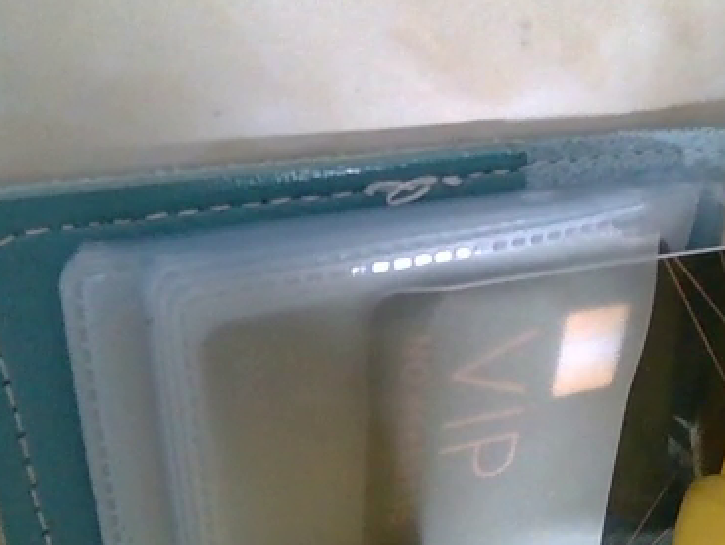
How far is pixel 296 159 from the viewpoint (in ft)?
0.26

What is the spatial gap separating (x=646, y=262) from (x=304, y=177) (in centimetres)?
3.9

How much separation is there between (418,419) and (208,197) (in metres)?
0.03

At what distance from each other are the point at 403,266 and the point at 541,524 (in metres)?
0.04

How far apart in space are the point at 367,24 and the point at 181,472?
0.05 meters

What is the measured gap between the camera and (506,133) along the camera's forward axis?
0.282 feet

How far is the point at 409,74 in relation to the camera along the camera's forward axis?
0.08m

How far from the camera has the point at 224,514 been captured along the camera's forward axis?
0.08 m

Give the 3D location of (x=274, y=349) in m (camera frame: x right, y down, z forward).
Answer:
(-0.008, 0.007, 0.075)

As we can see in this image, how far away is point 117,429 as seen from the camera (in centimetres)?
7.4

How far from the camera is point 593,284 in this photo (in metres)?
0.08

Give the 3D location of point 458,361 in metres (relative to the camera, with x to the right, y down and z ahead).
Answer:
(0.010, 0.010, 0.082)

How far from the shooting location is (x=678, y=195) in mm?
90

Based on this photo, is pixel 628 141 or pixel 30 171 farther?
pixel 628 141

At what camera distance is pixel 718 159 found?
9.3cm

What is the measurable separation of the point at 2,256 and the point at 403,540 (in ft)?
0.17

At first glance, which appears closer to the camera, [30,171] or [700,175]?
[30,171]

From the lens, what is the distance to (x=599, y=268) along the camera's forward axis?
0.08 m

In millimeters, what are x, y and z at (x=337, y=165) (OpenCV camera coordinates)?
(-2, -11, 79)

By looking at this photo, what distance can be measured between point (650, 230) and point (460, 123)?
2.5 cm
